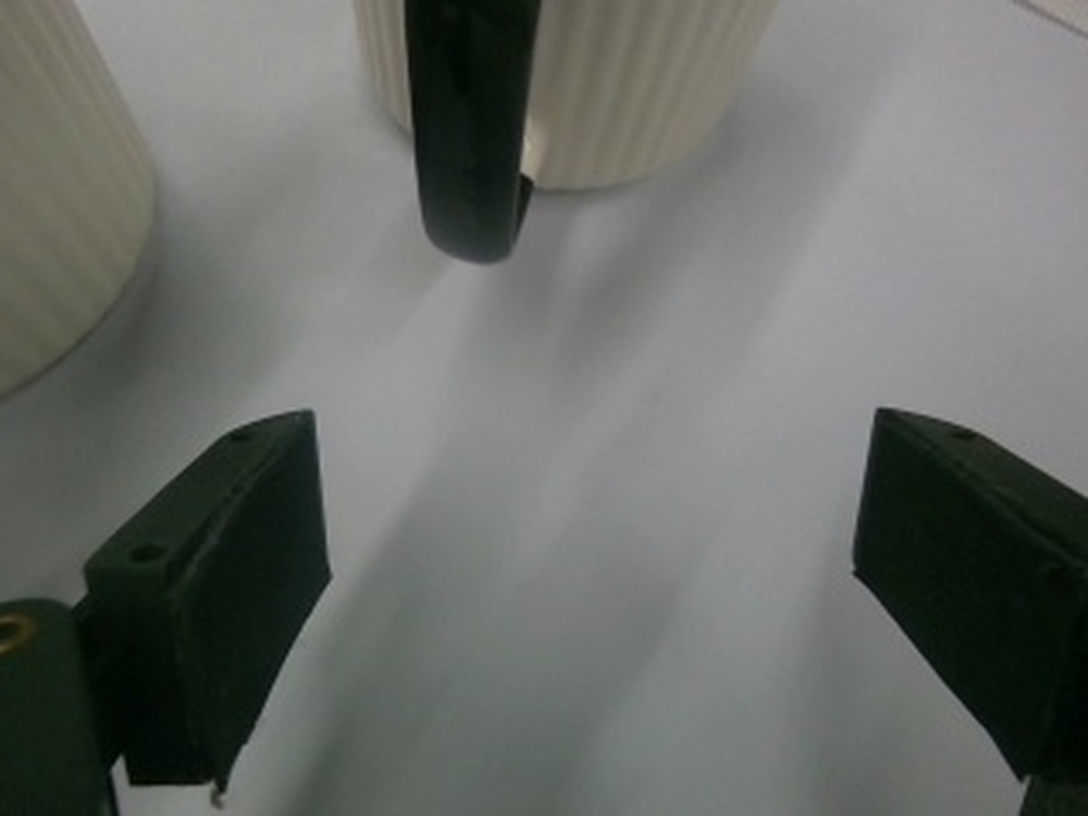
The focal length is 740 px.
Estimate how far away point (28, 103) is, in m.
0.100
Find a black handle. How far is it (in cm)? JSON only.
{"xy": [467, 35], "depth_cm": 7.9}
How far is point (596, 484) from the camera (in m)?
0.138
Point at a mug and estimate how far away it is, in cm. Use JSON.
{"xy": [559, 93], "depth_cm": 13.0}
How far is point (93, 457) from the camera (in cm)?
13.1
